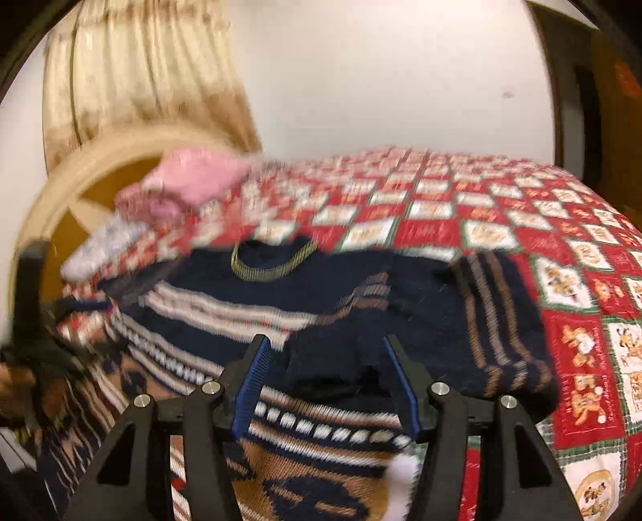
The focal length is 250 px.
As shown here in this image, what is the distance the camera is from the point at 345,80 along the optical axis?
1460 millimetres

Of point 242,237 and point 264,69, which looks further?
point 264,69

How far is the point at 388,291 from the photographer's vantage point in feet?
0.727

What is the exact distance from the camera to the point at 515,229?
298 mm

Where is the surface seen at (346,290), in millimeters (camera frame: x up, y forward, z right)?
(-15, 256, 23)

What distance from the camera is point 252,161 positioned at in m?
1.285

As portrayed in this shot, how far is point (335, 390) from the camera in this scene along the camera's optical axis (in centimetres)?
15.6

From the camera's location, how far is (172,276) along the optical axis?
0.379 meters

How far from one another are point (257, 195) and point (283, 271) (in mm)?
556

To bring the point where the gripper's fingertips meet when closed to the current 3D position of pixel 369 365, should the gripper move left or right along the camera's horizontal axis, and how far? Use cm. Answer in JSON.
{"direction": "right", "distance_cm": 3.0}

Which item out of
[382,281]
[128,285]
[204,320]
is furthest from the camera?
[128,285]

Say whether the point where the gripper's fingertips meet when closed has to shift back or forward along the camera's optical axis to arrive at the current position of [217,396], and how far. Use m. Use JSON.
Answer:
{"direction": "back", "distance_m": 0.062}

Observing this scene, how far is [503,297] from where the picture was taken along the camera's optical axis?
0.169m

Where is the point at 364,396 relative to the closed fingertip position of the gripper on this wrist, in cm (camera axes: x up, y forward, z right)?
(-4.5, 2.1, 2.6)

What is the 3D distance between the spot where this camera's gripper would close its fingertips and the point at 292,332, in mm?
105

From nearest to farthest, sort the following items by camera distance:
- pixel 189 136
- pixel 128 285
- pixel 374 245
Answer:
pixel 374 245, pixel 128 285, pixel 189 136

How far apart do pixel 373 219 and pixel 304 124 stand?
1733 mm

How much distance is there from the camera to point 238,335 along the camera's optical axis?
243 mm

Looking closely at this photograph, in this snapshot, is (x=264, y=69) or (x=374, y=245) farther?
(x=264, y=69)

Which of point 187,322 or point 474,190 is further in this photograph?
point 474,190

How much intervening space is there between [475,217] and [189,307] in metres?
0.462

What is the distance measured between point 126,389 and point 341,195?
1.896 feet

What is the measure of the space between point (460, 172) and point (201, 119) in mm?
1540

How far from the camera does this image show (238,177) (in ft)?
3.609

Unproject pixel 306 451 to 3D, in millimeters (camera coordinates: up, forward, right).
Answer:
(-113, 129, -11)

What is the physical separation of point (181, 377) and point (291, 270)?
193mm

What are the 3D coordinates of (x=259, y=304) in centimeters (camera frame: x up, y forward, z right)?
(-3.3, 28.0, -7.5)
